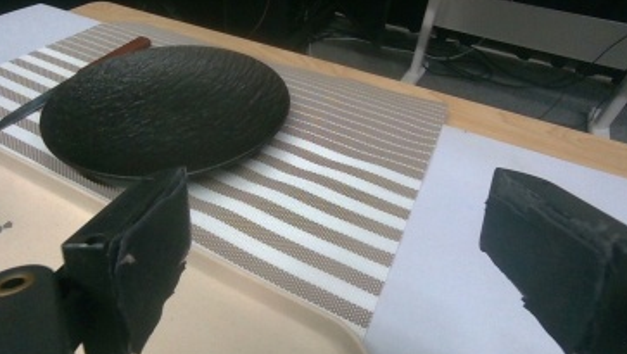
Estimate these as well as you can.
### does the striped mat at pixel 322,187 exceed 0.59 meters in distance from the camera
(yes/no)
No.

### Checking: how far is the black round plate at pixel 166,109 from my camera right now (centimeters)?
34.0 centimeters.

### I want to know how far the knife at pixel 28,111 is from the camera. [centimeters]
33.3 centimeters.

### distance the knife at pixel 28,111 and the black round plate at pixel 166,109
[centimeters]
12.8 centimeters.

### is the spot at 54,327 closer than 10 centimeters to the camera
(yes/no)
Yes.

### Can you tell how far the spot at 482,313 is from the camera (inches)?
9.0 inches.

